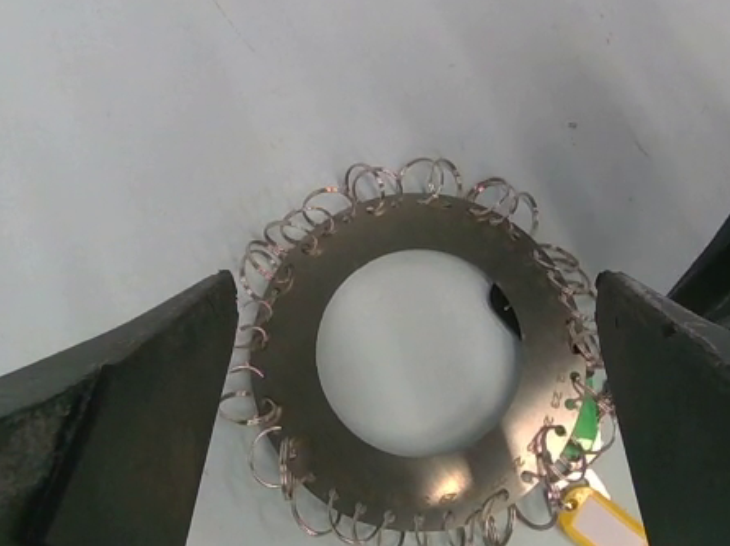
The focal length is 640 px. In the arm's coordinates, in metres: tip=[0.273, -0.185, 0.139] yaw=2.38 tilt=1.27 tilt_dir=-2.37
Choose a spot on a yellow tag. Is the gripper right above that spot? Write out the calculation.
Yellow tag: at (596, 523)
Spot straight below the gripper: (381, 374)
Offset right in the picture ~ 0.088 m
Offset up in the picture ~ -0.059 m
Picture right, in the arm's axes = (cos(yaw), sin(yaw)) = (cos(2.38), sin(2.38)) = (-0.724, 0.690)
Picture up, in the arm's axes = (-sin(yaw), cos(yaw)) = (-0.690, -0.724)
Move = offset right * picture right + offset up * picture up = 0.088 * (-0.724, 0.690) + (-0.059) * (-0.690, -0.724) = (-0.023, 0.103) m
New position = tip + move = (0.273, -0.185) + (-0.023, 0.103) = (0.250, -0.082) m
Length of the move = sqrt((-0.023)**2 + 0.103**2) = 0.106 m
Lined up (within 0.02 m)? 0.106 >= 0.02, so no
